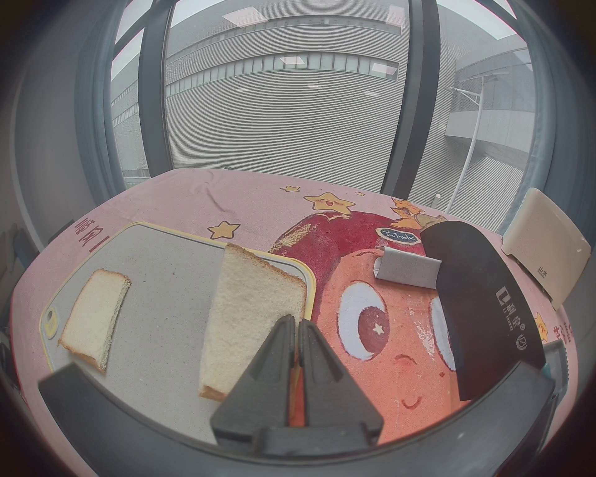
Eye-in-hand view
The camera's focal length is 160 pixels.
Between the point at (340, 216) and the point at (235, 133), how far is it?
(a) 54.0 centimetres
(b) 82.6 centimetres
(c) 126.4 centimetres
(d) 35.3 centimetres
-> b
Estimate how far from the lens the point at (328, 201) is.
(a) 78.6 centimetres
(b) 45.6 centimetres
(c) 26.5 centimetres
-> c
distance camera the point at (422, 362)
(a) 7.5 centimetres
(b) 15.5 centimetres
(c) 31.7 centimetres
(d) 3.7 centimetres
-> a
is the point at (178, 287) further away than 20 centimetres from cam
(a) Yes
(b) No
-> b
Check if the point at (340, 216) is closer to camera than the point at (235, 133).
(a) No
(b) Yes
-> b
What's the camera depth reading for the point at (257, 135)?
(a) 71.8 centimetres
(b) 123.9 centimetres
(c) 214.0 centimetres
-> a
